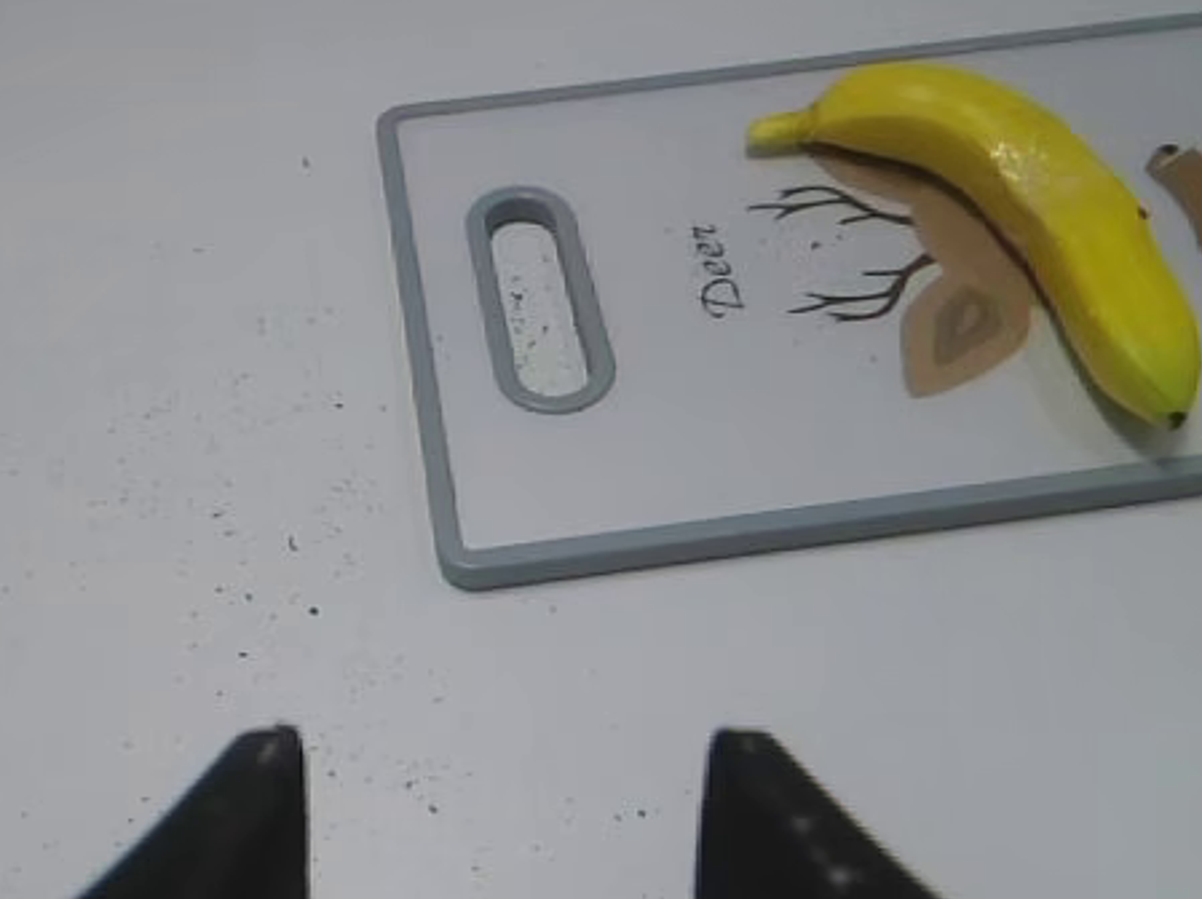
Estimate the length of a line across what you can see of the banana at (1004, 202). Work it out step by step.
Real size ≈ 15.1 cm
Opposite edges: (832, 85), (1197, 334)
Size in the image = √((1197 − 832)² + (334 − 85)²) = 442 px
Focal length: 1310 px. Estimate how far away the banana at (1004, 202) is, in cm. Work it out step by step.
Distance from the camera = focal length × real size / size in the image = 1310 × 15.1 / 442 = 44.8 cm
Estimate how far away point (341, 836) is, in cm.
34.2
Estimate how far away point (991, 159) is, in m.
0.43
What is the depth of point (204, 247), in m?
0.48
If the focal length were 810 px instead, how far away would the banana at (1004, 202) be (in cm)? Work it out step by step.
Distance from the camera = focal length × real size / size in the image = 810 × 15.1 / 442 = 27.7 cm
